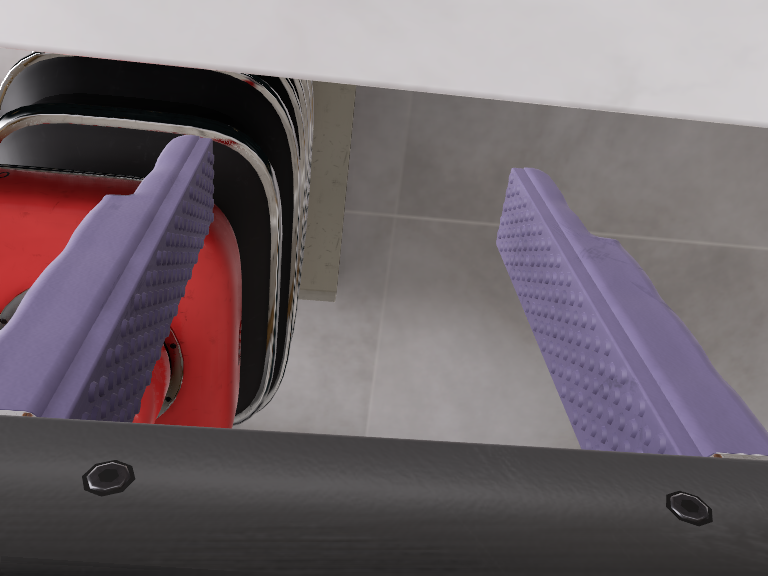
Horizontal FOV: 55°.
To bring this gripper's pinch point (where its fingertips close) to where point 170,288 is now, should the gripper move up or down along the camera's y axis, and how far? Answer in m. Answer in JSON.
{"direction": "down", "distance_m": 0.027}

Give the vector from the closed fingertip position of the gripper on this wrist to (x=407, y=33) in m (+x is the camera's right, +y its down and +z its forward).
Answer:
(0.022, -0.143, 0.283)

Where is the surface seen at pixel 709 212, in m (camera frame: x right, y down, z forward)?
(0.697, -0.162, 1.576)

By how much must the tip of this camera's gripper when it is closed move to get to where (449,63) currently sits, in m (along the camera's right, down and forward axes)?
(0.051, -0.126, 0.293)

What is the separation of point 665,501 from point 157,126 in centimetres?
76.0

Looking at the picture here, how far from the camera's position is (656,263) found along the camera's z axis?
1.629 metres

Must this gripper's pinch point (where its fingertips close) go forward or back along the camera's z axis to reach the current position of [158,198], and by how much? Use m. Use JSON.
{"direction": "back", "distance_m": 0.051}

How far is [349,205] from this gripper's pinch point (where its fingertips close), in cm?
133.4

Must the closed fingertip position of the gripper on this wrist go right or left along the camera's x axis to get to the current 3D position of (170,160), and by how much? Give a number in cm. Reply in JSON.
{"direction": "left", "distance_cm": 4.5}

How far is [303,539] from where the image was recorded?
6.7cm

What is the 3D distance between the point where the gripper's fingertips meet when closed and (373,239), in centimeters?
136.6

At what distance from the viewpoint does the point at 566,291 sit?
152 mm

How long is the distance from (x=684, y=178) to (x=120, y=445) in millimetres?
1620

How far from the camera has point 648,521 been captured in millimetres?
74

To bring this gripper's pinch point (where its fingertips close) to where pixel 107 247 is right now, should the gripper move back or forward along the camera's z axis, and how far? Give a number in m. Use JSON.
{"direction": "back", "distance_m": 0.072}

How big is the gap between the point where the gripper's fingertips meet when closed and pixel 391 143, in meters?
1.292

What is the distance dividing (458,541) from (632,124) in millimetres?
1531

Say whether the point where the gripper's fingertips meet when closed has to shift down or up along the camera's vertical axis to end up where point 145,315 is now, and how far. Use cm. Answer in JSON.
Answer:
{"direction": "down", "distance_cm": 3.2}

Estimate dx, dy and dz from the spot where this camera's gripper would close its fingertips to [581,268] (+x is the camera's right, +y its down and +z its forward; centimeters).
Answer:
(4.7, 2.3, -5.5)

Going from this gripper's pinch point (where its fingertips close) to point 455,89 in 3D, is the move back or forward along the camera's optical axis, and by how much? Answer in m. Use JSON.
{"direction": "forward", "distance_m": 0.302}
